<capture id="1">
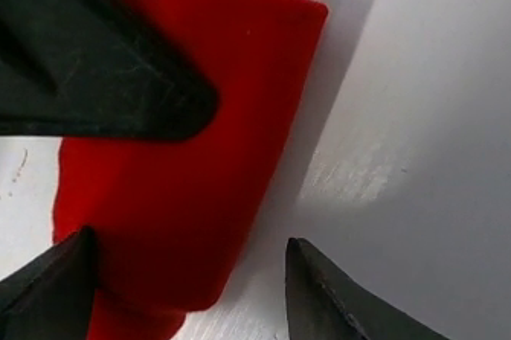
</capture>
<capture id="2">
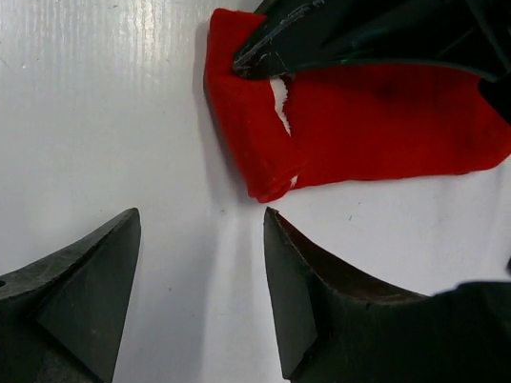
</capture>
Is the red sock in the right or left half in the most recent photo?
Right.
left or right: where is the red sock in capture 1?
Left.
